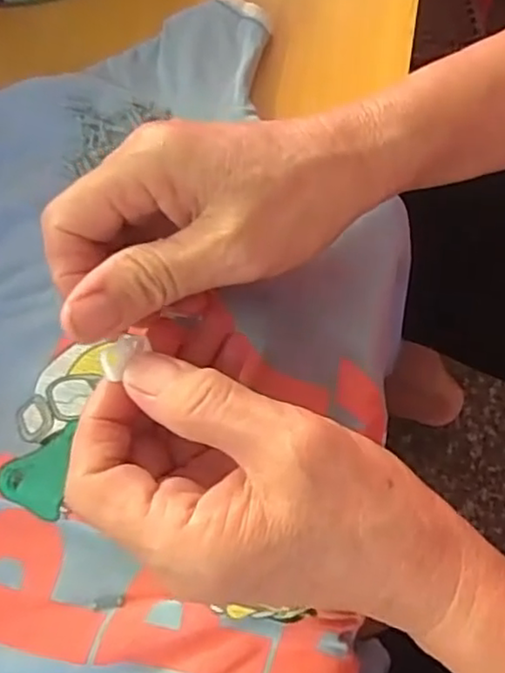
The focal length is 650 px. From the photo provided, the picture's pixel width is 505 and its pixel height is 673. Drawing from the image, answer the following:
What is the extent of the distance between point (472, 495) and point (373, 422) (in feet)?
1.810

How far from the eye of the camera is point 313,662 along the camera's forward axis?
0.255 metres

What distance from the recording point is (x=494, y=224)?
37.3 centimetres

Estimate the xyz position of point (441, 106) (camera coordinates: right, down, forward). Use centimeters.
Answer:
(7.3, -8.9, 23.5)

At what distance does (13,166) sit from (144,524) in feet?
0.655

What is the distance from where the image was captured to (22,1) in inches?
14.12

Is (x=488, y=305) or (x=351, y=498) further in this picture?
(x=488, y=305)

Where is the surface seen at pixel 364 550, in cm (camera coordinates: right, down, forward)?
(3.6, 6.4, 20.4)

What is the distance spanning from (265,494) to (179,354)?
7.0 cm

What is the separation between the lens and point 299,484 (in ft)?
0.657

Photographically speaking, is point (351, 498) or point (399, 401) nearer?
point (351, 498)

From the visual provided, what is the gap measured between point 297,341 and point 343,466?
0.301 ft

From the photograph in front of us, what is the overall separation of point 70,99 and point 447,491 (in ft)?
2.051

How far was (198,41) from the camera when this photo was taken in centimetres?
32.7

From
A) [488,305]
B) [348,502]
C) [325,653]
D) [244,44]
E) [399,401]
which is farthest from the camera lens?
[399,401]

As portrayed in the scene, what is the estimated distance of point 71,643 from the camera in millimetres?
265

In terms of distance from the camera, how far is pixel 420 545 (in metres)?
0.207

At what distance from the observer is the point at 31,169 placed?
324mm

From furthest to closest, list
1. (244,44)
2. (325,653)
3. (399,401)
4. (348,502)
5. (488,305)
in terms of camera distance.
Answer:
(399,401)
(488,305)
(244,44)
(325,653)
(348,502)

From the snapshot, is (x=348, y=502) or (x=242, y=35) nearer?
(x=348, y=502)

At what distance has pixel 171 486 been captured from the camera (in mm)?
218

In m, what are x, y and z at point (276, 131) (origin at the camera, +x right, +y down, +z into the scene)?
(0.009, -0.074, 0.226)

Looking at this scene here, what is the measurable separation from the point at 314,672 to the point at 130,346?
13.8 centimetres
